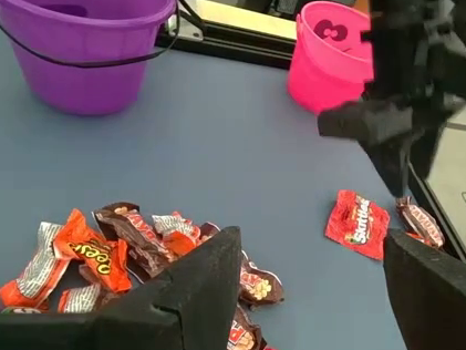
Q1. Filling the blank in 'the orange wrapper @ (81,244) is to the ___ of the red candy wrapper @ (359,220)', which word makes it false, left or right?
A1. right

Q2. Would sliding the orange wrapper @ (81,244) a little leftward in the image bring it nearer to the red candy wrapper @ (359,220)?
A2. no

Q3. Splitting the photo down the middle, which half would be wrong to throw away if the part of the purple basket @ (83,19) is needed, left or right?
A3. left

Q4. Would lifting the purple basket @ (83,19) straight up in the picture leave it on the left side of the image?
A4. yes

